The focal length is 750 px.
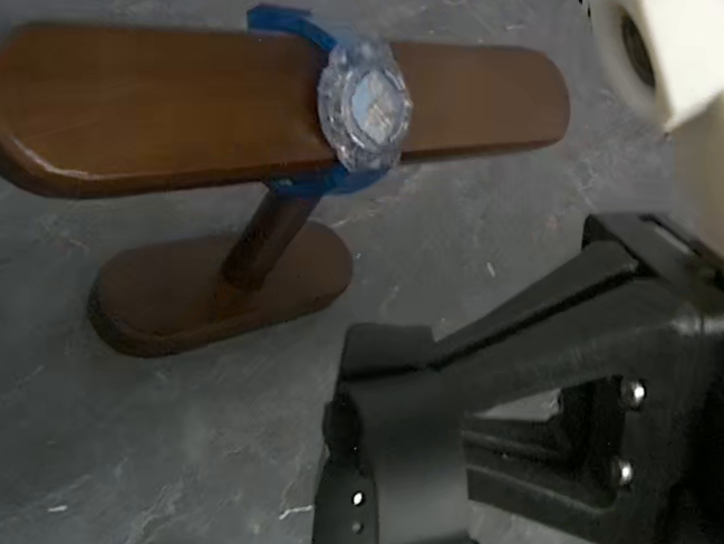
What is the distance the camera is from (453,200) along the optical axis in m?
0.524

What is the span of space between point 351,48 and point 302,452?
19.2 centimetres

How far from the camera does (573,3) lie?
2.521 feet

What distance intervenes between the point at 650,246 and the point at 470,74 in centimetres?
15.7

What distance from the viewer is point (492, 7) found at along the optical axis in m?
0.681

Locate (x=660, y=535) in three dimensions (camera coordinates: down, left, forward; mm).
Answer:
(64, -76, 181)

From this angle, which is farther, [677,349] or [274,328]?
[274,328]

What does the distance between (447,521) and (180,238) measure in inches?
11.42

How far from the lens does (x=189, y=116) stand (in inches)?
10.12

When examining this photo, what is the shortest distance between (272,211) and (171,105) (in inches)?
4.21

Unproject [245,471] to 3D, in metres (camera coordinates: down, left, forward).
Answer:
(0.084, 0.046, 0.372)

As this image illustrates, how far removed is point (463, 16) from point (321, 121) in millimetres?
415

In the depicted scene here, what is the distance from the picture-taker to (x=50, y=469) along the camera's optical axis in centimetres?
34.2

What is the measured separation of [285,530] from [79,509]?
3.16 inches

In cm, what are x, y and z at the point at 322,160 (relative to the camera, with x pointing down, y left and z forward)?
(-3.7, 1.0, 28.2)

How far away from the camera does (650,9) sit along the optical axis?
142 mm

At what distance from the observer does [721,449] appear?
0.545 ft

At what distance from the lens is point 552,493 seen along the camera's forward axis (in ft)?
0.600

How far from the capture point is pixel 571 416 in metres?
0.201
